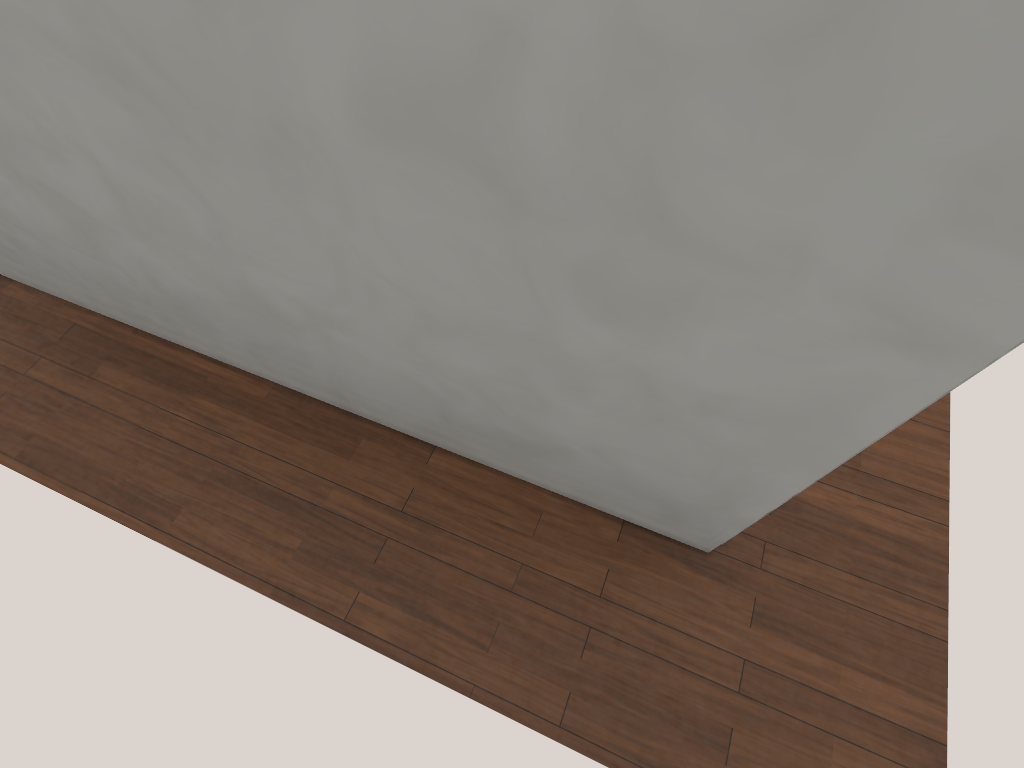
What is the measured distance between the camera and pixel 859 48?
0.64m

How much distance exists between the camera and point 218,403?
2.81m

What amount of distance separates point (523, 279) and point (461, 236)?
179mm

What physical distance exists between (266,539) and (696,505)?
76.45 inches

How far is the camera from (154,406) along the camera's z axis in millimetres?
2810

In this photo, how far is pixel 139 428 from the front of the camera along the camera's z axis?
2.75 m

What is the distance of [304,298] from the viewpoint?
183.6 cm

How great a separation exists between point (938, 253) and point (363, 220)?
3.884ft

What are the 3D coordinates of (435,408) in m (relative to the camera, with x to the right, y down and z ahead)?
(-0.329, 0.105, 2.222)

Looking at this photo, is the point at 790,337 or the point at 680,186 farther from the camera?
the point at 790,337

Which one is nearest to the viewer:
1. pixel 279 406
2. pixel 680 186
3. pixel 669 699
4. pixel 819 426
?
pixel 680 186

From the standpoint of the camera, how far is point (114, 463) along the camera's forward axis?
265.2 cm

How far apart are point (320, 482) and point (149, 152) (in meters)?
1.60

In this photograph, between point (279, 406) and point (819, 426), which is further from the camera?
point (279, 406)

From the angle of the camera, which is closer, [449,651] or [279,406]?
[449,651]

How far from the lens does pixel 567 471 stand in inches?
87.46

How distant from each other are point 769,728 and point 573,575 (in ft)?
3.07

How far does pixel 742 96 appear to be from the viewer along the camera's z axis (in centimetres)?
73.2

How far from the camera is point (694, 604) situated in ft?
7.43

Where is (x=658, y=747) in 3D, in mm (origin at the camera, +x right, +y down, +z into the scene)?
(571, 1416, 2014)

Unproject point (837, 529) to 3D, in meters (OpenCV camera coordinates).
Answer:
(1.515, 0.677, 2.408)

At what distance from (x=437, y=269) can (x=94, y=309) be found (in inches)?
113.80

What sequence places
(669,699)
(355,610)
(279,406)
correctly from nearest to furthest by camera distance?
(669,699), (355,610), (279,406)
